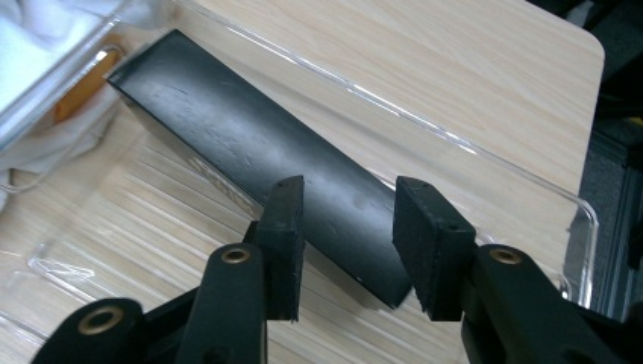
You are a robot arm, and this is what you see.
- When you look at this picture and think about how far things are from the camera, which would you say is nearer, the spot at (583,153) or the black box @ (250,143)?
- the black box @ (250,143)
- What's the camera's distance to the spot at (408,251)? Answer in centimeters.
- ~9.2 cm
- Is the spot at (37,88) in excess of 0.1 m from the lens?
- yes
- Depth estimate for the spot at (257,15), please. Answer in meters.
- ~0.275 m
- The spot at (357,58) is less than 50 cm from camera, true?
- yes
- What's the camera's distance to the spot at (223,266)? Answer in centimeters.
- ~6.6 cm
